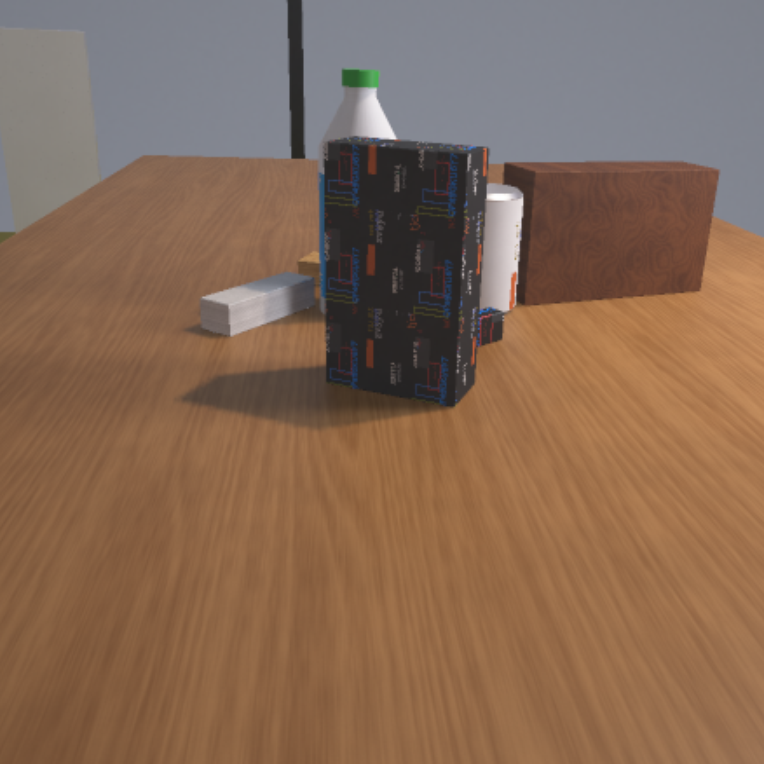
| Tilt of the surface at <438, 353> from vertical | 0° |
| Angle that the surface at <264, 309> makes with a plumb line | 0° |
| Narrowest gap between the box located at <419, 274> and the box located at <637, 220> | 20.0 centimeters |
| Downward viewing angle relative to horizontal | 23° |
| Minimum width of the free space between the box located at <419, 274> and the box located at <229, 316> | 11.2 centimeters |
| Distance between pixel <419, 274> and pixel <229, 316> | 19.9 centimeters |
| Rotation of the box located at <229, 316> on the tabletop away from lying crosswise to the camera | 55° |
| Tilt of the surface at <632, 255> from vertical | 0° |
